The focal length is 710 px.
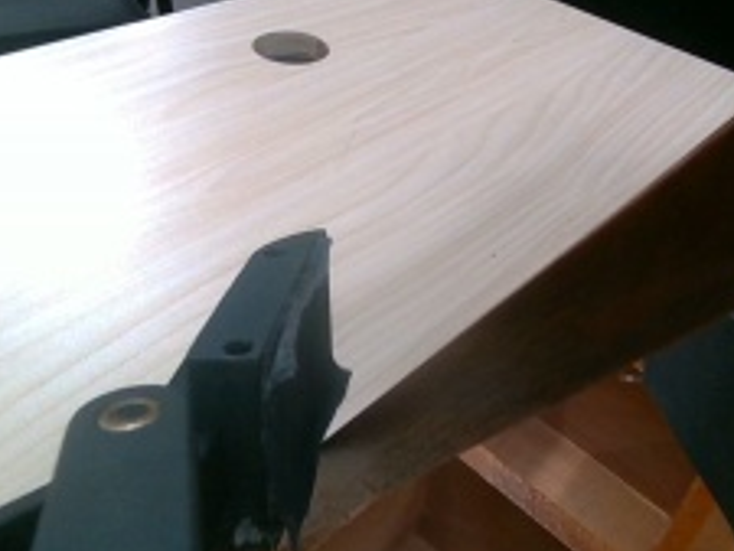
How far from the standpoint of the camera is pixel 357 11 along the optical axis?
52.4 cm

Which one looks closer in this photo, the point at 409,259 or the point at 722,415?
the point at 722,415

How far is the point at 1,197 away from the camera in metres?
0.327

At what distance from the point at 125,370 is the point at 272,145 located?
0.525 ft

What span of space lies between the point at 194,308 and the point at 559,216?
18.3cm

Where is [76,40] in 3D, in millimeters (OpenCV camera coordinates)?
(-178, -146, 444)

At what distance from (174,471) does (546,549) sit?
5.44 inches

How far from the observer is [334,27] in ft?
1.629

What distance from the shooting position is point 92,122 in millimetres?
378

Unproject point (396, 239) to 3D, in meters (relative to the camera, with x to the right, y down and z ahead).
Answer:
(0.014, -0.017, 0.327)

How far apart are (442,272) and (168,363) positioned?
0.120 m

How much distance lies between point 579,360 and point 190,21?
47.9cm

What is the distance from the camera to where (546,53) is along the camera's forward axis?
49.8 centimetres

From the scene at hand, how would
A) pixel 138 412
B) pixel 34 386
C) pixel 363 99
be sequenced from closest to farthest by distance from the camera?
pixel 138 412, pixel 34 386, pixel 363 99

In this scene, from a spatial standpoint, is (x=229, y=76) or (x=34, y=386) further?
(x=229, y=76)

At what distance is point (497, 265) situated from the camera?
0.320 metres

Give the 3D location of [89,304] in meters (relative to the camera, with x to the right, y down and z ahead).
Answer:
(-0.106, 0.011, 0.282)

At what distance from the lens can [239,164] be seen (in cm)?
36.2

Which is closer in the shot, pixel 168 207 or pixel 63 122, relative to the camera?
pixel 168 207

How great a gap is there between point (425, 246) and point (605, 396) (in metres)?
0.113

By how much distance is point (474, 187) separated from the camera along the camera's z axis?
14.32 inches

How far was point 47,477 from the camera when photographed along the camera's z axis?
0.229m

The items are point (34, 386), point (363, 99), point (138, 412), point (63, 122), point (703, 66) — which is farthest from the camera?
point (703, 66)
